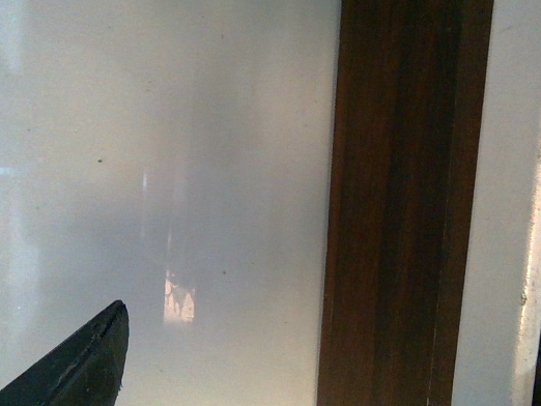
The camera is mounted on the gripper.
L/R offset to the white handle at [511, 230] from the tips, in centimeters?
right 3.8 cm
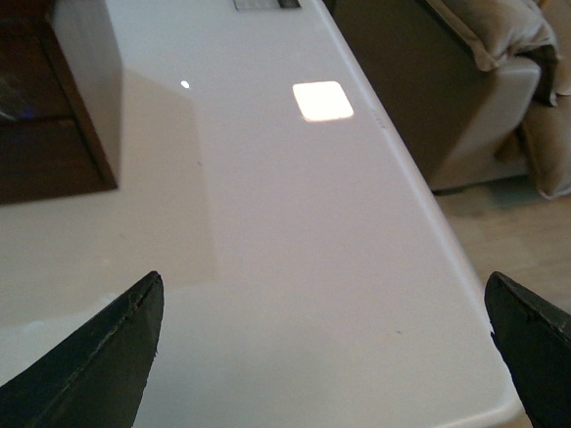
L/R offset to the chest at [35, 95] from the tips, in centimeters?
left 22.4 cm
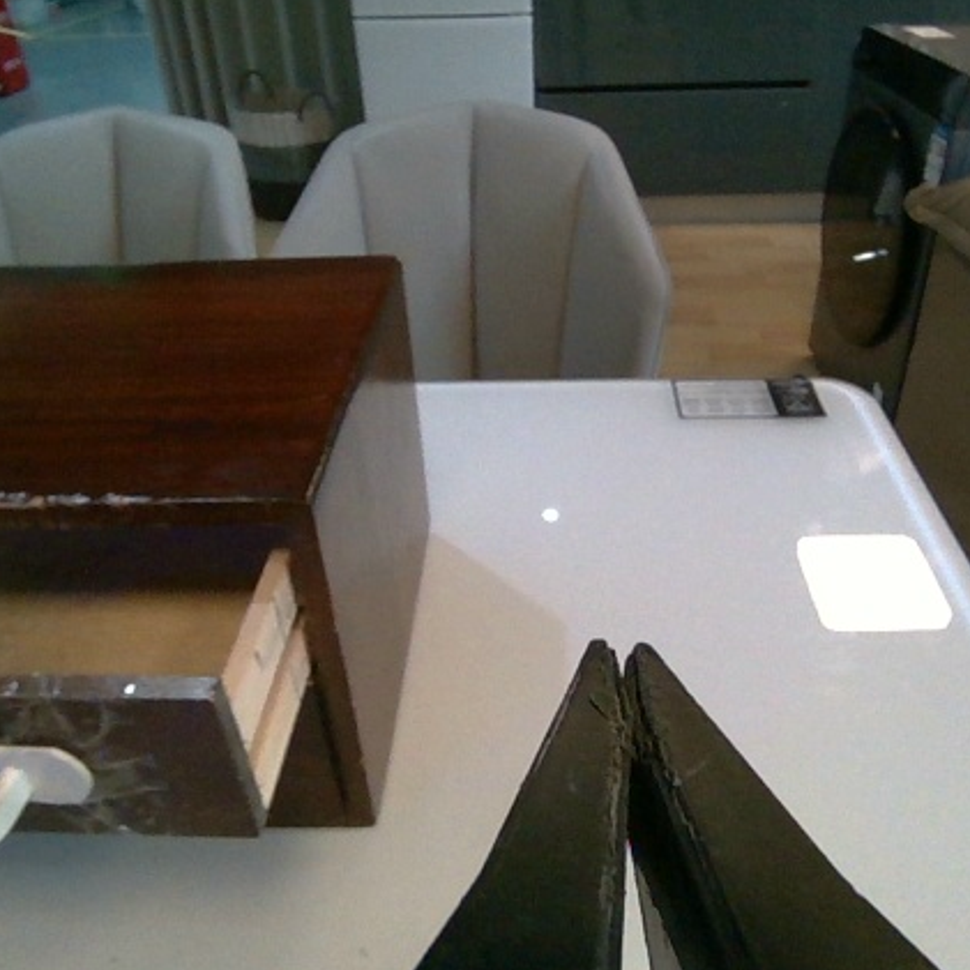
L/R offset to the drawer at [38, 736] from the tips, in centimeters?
left 17.3 cm
